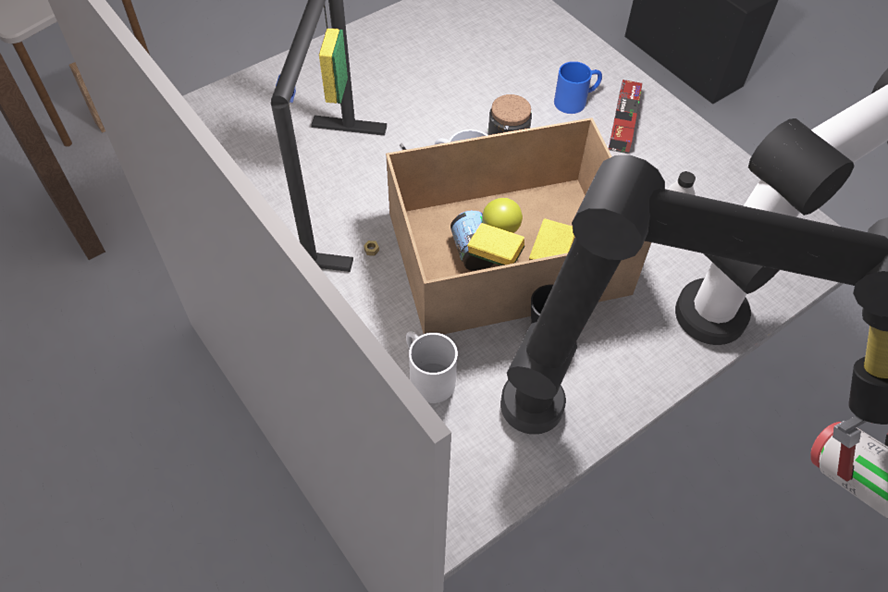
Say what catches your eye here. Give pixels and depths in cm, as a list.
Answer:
- box (625, 117): 176.1 cm
- jar (865, 467): 108.4 cm

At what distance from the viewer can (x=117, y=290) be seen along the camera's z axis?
249.2 cm

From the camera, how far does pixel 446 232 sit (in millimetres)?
1618

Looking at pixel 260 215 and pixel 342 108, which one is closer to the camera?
pixel 260 215

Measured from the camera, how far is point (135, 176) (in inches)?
68.56

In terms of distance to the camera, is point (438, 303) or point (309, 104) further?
point (309, 104)

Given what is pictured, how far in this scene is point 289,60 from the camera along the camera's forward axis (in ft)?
4.204

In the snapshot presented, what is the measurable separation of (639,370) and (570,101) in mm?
648

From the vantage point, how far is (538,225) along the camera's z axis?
1632mm

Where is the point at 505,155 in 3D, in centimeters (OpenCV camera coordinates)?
(11.8, -26.9, 158.6)

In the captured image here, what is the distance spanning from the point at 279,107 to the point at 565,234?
1.993 feet

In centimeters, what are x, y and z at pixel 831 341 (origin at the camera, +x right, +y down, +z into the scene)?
(113.8, 13.5, 242.8)

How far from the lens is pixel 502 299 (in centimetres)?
144.2

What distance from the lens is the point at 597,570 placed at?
2.042 metres

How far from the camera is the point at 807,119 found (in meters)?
2.955

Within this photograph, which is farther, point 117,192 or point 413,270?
point 117,192

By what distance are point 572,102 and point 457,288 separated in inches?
24.81

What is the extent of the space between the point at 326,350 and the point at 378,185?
29.66 inches
